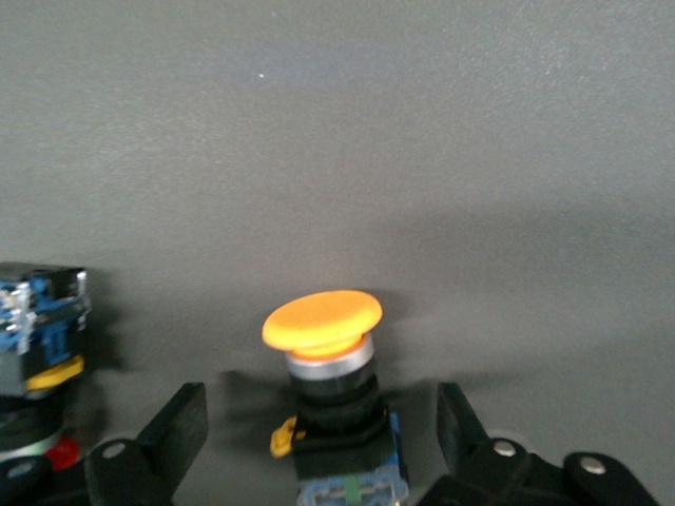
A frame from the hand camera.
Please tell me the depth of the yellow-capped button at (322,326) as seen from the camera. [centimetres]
13.0 centimetres.
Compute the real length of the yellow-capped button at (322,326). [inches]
1.6 inches.
